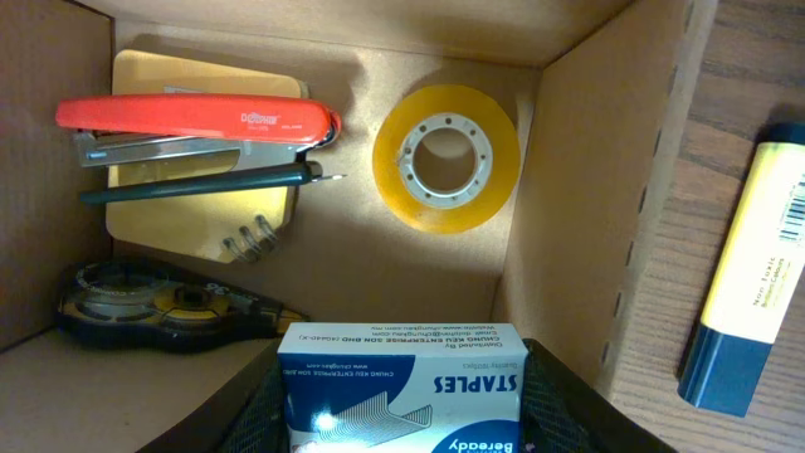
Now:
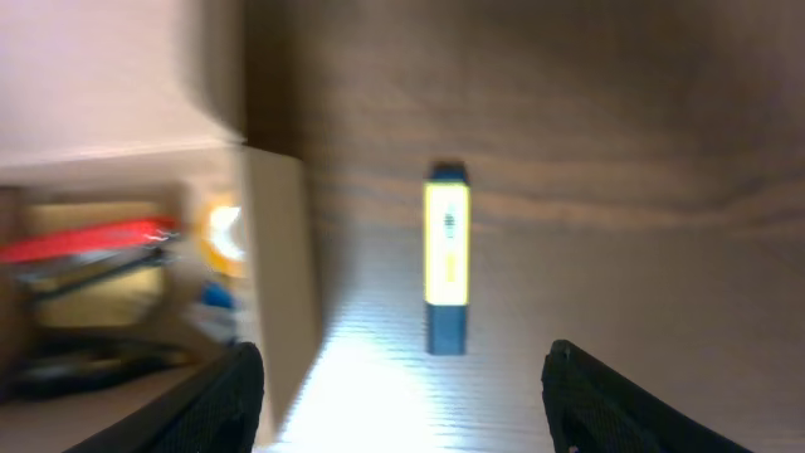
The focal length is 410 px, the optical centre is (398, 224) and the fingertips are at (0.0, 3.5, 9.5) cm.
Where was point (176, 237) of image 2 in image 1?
[330, 144]
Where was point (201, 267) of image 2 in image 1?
[350, 200]
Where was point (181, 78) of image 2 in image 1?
out of view
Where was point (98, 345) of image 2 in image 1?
[180, 280]
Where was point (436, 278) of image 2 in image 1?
[732, 292]
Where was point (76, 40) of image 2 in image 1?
out of view
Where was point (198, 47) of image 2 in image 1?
out of view
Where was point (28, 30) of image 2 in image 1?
out of view
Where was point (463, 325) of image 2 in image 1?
[759, 374]
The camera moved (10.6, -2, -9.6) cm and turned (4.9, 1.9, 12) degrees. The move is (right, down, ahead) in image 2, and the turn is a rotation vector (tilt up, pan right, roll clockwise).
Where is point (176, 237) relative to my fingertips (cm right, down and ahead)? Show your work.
Same point in image 1: (330, 144)
Lens distortion: small
With the camera's turn undone = (330, 144) rotated by (-4.9, -1.9, -12) degrees = (305, 196)
Shift in x = 305 − 176 = 129 px
Pixels from centre = 305 − 398 = -93 px
Depth = (focal length × move right − pixels from centre × move ahead) / shift = (410 × 10.6 − (-93) × (-9.6)) / 129 = (4346 − 892.8) / 129 = 3453.2 / 129 = 26.8 cm
Right of the camera = (x − centre x) × depth / focal length = (176 − 398) × 26.8 / 410 = -14.5 cm
Down from the camera = (y − centre y) × depth / focal length = (237 − 224) × 26.8 / 410 = 0.8 cm
From the fingertips = (right, down, depth) − fingertips = (-14.5, 0.8, 26.8) − (0.0, 3.5, 9.5) = (-14.5, -2.7, 17.3) cm
Would closing now pinch that exact spot? no
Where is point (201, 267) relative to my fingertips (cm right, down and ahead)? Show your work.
Same point in image 1: (350, 200)
Lens distortion: small
With the camera's turn undone = (350, 200) rotated by (-4.9, -1.9, -12) degrees = (336, 247)
Shift in x = 336 − 201 = 135 px
Pixels from centre = 336 − 398 = -62 px
Depth = (focal length × move right − pixels from centre × move ahead) / shift = (410 × 10.6 − (-62) × (-9.6)) / 135 = (4346 − 595.2) / 135 = 3750.8 / 135 = 27.8 cm
Right of the camera = (x − centre x) × depth / focal length = (201 − 398) × 27.8 / 410 = -13.4 cm
Down from the camera = (y − centre y) × depth / focal length = (267 − 224) × 27.8 / 410 = 2.9 cm
From the fingertips = (right, down, depth) − fingertips = (-13.4, 2.9, 27.8) − (0.0, 3.5, 9.5) = (-13.4, -0.6, 18.3) cm
Would closing now pinch that exact spot? no
